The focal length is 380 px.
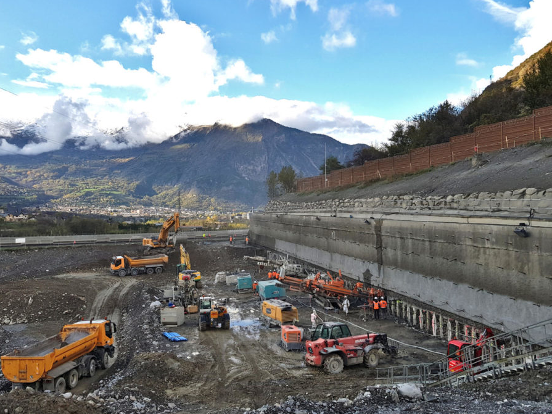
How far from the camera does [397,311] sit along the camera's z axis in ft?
79.2

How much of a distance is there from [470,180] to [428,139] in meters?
23.9

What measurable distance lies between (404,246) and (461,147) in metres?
14.0

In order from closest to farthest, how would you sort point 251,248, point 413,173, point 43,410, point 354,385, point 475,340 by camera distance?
point 43,410 → point 354,385 → point 475,340 → point 413,173 → point 251,248

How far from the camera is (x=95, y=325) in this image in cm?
1515

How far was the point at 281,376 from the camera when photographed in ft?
47.0

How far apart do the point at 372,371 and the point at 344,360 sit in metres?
1.10

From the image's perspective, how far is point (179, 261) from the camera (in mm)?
48936

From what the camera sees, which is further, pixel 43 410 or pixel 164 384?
pixel 164 384

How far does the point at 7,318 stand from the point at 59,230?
47655 mm

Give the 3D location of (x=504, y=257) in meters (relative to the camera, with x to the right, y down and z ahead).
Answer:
(10.06, 2.23, 16.75)

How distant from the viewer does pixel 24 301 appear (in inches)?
1017

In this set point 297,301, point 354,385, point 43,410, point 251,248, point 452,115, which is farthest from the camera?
point 251,248

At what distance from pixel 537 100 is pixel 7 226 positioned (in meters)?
78.1

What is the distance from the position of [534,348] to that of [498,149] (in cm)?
1919

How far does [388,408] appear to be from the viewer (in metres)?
9.47

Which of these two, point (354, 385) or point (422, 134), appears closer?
point (354, 385)

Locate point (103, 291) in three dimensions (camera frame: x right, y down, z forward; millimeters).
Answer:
(-14135, 6930, 31718)

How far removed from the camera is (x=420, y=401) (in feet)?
31.9

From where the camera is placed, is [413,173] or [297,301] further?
[413,173]

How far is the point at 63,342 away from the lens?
14.4 meters

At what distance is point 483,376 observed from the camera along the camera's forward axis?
36.5 feet

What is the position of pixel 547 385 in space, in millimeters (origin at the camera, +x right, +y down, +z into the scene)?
(6633, 4346, 9245)
